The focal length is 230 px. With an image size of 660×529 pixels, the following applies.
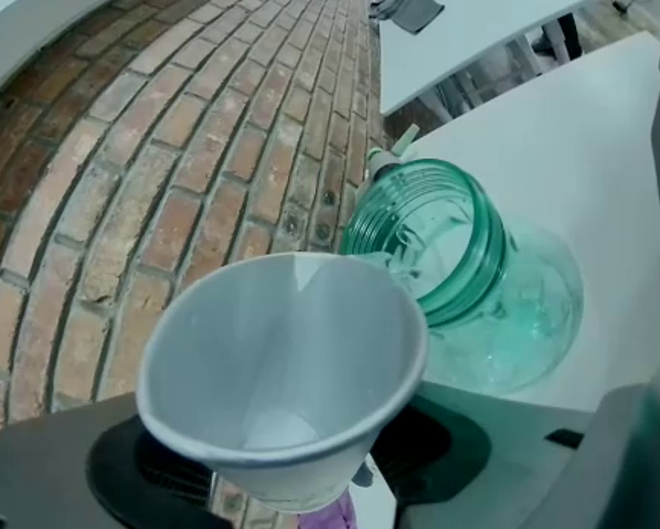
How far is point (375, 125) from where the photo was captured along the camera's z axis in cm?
60.6

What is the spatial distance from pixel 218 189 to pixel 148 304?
18.6cm

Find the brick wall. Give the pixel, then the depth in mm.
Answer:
(153, 166), 243 mm

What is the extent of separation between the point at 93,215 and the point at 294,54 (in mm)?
593

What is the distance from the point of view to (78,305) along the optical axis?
166 millimetres

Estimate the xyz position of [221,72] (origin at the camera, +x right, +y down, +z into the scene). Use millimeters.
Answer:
(-189, -368, 328)

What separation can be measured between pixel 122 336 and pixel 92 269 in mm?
89

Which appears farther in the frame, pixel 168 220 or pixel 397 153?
pixel 397 153

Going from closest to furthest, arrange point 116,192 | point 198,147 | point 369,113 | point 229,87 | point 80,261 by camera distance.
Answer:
point 80,261
point 116,192
point 198,147
point 229,87
point 369,113

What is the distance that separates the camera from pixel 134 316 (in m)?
0.208

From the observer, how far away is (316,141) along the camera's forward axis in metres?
0.443

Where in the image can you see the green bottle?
(473,272)

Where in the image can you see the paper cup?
(282, 351)

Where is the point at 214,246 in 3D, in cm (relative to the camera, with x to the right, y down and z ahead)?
(-15.5, -2.5, 28.4)

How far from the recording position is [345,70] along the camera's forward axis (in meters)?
0.586

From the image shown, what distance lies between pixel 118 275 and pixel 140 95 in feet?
0.937

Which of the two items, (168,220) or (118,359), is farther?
(168,220)

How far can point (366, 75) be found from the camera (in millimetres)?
661

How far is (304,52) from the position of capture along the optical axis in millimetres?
489

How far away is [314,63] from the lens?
505 mm
